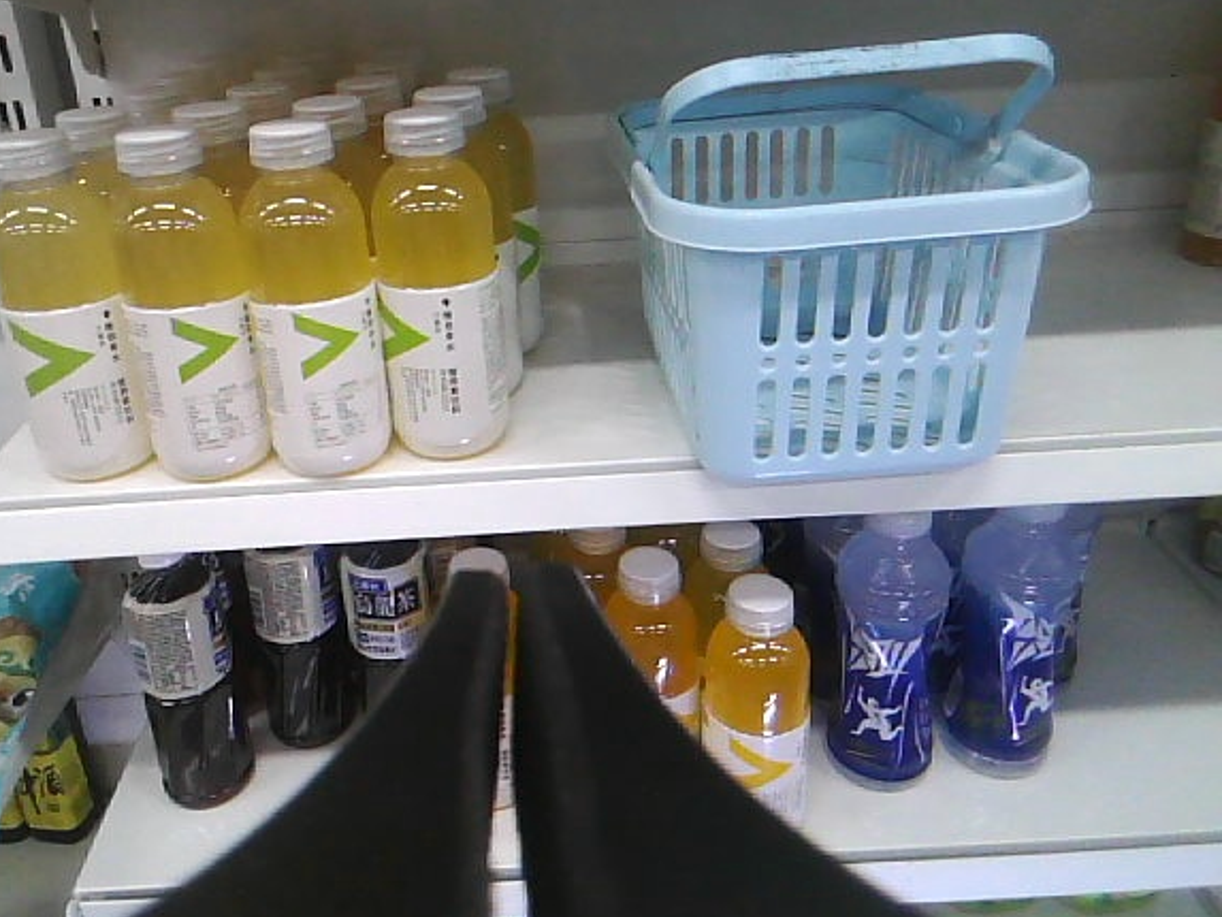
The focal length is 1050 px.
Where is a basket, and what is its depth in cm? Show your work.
Pixel: (860, 365)
Endpoints: (845, 49), (884, 474)
Size in the image = √((884 - 845)² + (474 - 49)²) = 427 px
Real size ≈ 20.9 cm
Depth = focal length · real size / size in the image = 1050 · 20.9 / 427 = 51.4 cm
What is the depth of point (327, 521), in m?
0.565
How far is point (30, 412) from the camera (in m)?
0.560
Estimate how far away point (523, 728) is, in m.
0.101
